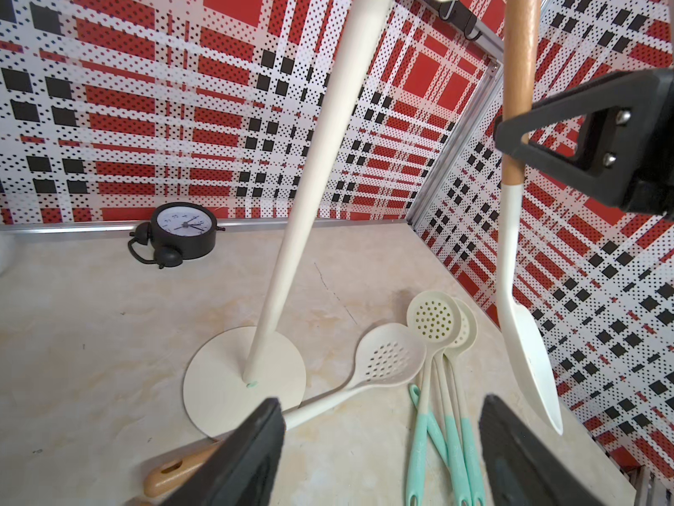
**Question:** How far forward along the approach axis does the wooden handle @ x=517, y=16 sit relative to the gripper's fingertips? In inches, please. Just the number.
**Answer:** 5.2

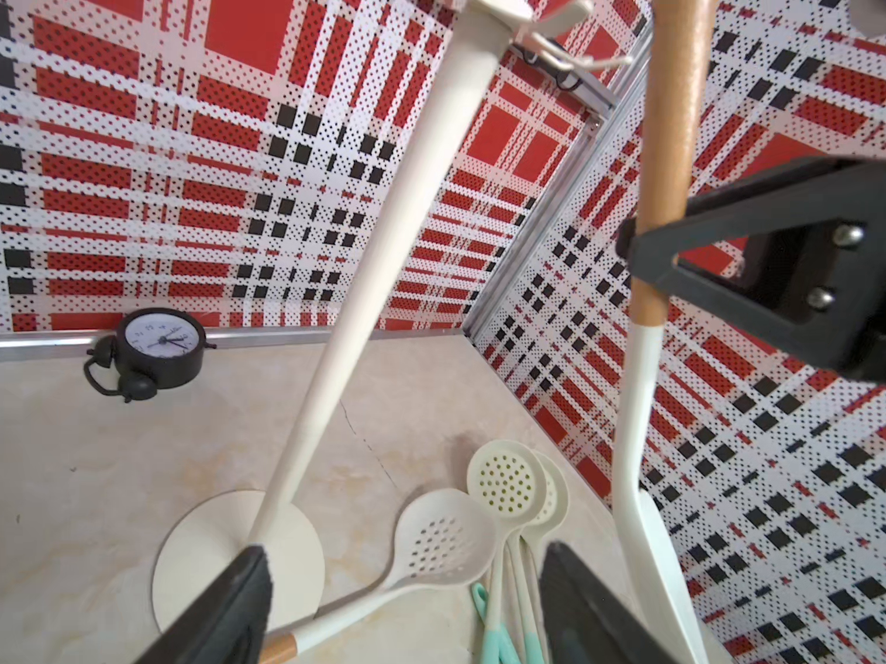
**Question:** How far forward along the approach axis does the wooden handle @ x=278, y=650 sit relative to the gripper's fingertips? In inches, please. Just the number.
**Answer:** 4.3

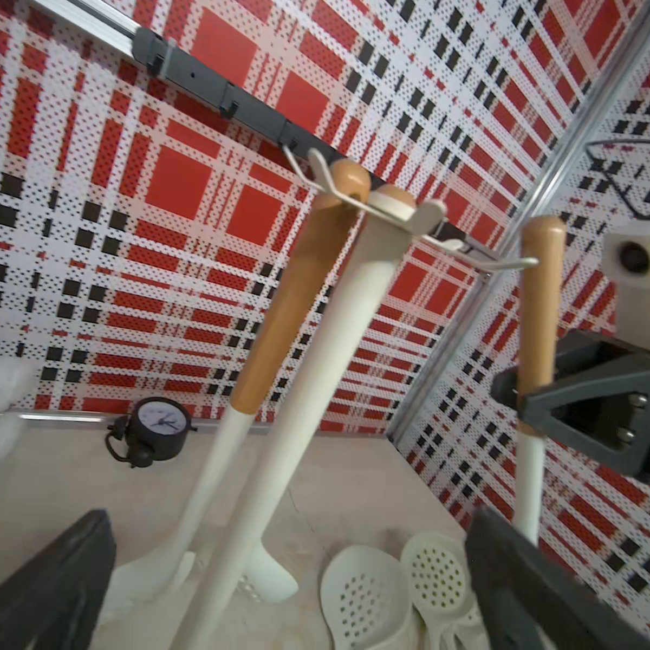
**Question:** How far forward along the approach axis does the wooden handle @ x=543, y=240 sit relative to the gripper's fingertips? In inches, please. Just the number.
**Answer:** 5.0

